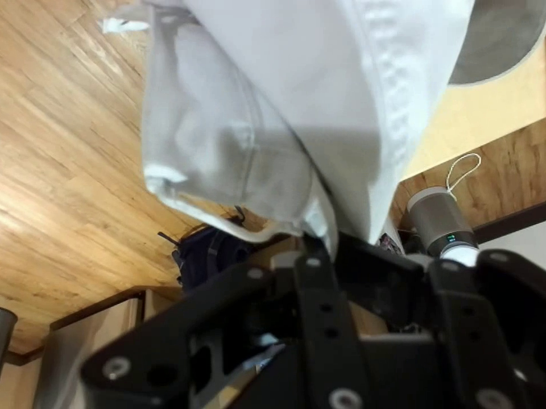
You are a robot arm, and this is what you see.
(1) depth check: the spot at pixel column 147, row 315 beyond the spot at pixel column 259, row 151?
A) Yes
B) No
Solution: A) Yes
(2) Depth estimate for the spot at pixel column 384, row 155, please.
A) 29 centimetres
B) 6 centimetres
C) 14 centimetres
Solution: C) 14 centimetres
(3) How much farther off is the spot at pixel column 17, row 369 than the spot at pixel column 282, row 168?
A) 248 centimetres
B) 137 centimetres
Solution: A) 248 centimetres
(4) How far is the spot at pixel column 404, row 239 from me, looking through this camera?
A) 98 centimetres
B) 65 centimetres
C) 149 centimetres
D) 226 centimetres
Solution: D) 226 centimetres
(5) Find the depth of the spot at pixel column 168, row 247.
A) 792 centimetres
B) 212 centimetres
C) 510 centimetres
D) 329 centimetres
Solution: B) 212 centimetres
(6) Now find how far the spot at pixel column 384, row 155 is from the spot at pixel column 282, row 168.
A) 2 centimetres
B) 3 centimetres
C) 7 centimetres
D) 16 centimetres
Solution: B) 3 centimetres
